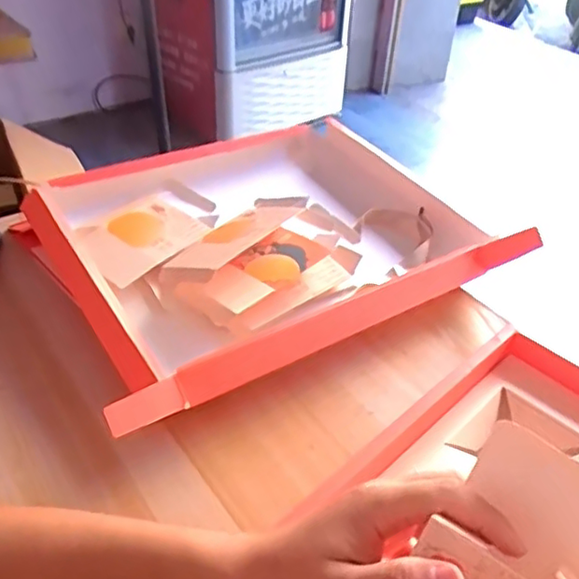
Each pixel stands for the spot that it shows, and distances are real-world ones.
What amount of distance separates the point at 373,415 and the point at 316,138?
0.471 meters

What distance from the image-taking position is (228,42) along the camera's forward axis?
2.391m

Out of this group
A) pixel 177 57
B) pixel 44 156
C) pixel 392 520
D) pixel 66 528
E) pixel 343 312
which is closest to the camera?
pixel 392 520

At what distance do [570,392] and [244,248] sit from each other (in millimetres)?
330

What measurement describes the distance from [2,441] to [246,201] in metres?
0.439

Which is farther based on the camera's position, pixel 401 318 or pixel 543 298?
pixel 543 298

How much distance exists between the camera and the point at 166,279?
2.073 feet

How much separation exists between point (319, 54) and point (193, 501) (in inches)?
98.88

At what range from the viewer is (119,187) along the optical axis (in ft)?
2.533

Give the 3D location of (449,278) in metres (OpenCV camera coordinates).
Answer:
(0.171, -0.011, 0.672)

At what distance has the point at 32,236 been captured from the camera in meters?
0.740

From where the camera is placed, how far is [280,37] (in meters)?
2.519

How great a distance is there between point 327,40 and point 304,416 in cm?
245.0

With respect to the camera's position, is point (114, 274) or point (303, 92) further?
point (303, 92)

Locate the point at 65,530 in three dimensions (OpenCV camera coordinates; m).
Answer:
(-0.132, 0.143, 0.369)

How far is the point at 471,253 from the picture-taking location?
68.4 centimetres

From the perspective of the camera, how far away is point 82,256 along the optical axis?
0.655 m

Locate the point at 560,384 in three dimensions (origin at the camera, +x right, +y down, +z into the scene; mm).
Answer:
(241, 84, 555)

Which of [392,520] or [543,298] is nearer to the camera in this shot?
[392,520]

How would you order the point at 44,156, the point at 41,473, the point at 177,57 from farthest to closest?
1. the point at 177,57
2. the point at 44,156
3. the point at 41,473

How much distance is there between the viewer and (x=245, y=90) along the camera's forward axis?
244.2 centimetres

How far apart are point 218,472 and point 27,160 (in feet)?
4.264

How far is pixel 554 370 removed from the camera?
0.564 m
